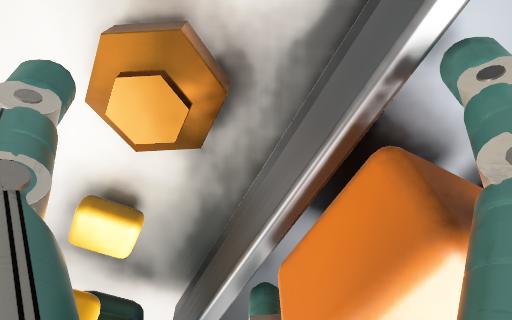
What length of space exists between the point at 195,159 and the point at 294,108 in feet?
0.215

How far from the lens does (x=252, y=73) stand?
0.545ft

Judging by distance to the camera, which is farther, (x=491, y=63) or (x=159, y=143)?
(x=159, y=143)

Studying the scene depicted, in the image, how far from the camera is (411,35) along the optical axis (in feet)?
0.327

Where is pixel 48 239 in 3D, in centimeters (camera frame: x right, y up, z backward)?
(-4.0, -1.5, -6.3)

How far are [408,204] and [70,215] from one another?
0.688ft

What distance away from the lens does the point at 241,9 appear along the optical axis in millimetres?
150

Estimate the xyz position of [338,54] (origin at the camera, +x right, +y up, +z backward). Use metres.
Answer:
(0.036, 0.046, -0.141)

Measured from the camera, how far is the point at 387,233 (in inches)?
3.61

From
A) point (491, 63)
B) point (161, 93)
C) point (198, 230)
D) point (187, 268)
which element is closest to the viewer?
point (491, 63)

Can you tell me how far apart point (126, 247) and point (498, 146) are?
191 mm

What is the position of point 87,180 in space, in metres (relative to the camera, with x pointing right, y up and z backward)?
(-0.104, -0.013, -0.201)

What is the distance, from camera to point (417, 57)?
0.103 m

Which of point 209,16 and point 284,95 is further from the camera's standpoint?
point 284,95

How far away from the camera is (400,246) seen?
86 mm

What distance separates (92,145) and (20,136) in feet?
0.381

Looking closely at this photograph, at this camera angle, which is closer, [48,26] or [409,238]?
[409,238]

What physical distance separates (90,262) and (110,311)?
0.051 metres

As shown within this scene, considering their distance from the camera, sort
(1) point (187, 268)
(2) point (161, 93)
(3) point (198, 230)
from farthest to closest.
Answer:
(1) point (187, 268), (3) point (198, 230), (2) point (161, 93)

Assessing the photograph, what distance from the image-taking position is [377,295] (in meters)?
0.089

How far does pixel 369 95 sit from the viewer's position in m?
0.110

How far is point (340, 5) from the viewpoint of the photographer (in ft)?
0.490

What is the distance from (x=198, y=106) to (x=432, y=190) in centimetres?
10.0
